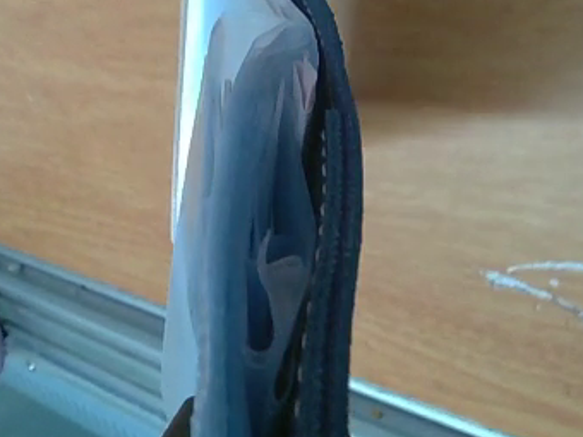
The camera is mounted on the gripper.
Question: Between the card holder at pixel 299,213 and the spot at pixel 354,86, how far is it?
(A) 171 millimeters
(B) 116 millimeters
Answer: (B)

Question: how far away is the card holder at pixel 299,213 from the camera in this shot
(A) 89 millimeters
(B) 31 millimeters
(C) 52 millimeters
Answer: (A)

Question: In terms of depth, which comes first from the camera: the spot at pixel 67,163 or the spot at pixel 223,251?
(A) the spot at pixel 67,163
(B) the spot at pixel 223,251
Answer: (B)

